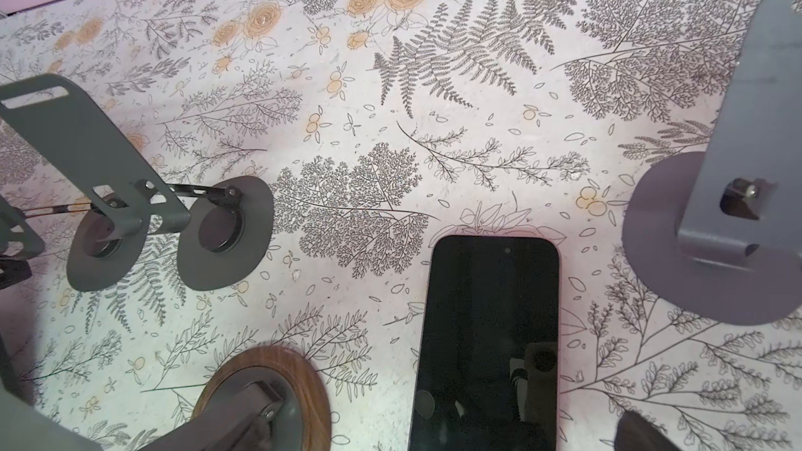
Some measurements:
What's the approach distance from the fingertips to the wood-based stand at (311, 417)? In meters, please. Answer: Around 0.070 m
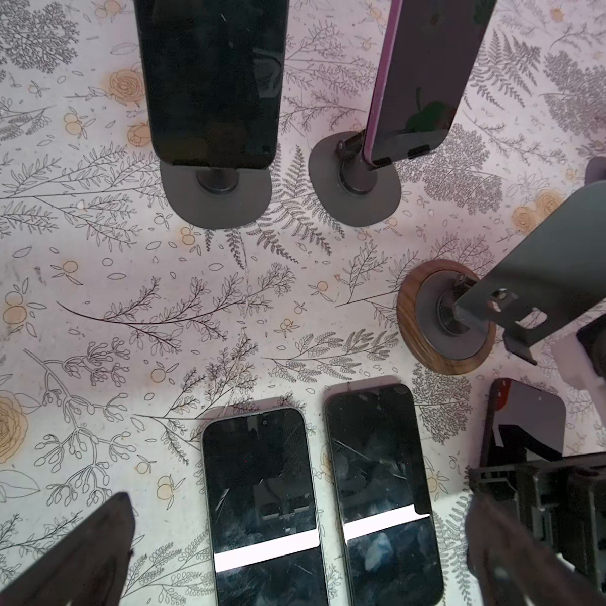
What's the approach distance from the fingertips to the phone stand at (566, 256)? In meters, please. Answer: Around 0.122 m
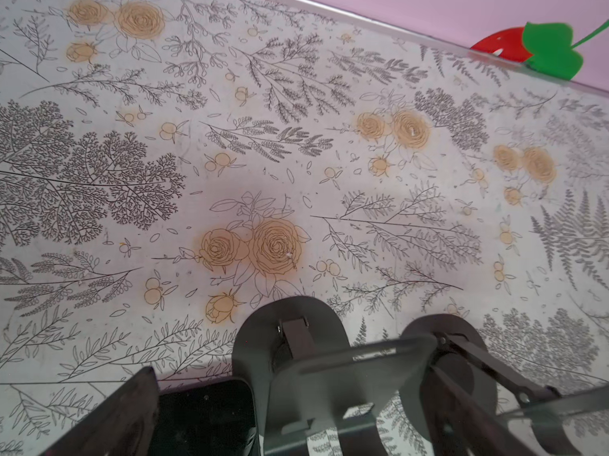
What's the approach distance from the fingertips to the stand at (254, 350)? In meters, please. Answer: Around 0.067 m
